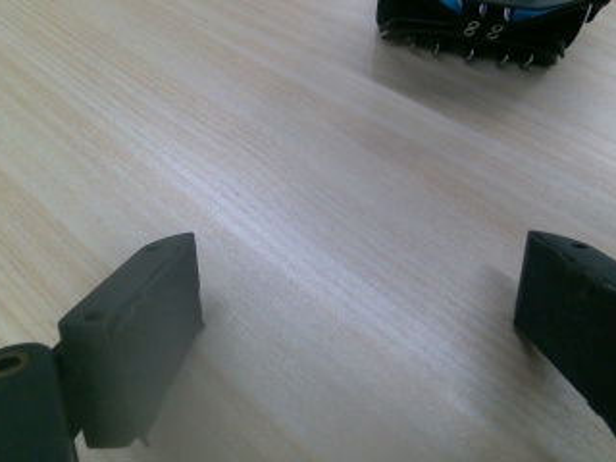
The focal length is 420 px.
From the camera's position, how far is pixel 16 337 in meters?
0.106

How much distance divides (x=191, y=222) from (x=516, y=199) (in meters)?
0.091

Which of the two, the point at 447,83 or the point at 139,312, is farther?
the point at 447,83

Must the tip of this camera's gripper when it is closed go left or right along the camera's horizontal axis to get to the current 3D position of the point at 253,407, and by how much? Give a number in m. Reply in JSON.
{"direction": "left", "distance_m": 0.025}

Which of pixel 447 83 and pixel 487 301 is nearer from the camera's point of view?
pixel 487 301

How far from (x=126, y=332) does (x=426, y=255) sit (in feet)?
0.246

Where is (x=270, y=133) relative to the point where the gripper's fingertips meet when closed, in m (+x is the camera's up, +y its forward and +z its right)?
(0.037, 0.018, -0.024)

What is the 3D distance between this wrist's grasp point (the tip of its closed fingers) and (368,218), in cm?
1.1

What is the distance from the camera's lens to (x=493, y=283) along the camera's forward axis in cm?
10.5

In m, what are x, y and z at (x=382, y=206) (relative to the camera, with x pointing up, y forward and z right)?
(0.007, 0.117, 0.021)

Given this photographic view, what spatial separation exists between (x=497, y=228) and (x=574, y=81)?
65mm

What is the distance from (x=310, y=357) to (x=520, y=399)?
1.91 inches

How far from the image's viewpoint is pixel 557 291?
0.244 feet

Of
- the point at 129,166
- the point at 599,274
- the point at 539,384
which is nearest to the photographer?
the point at 599,274

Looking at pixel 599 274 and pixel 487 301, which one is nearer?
pixel 599 274

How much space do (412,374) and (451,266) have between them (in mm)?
30

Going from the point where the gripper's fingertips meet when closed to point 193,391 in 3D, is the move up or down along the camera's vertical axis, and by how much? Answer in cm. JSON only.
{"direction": "down", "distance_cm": 3.1}

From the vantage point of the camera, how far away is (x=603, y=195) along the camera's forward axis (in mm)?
115

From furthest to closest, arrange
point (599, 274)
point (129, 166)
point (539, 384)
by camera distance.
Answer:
point (129, 166) → point (539, 384) → point (599, 274)

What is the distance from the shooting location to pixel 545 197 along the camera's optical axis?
0.378ft

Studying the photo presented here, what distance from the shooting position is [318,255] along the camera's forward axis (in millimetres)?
111

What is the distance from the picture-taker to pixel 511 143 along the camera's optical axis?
0.407 feet

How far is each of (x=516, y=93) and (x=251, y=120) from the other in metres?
0.086

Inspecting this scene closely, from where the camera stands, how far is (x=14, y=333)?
4.17 inches

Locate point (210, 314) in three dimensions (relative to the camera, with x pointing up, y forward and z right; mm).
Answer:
(-21, 106, -24)

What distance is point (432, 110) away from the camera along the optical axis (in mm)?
131

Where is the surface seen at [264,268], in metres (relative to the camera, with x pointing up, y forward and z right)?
(-0.010, 0.110, -0.011)
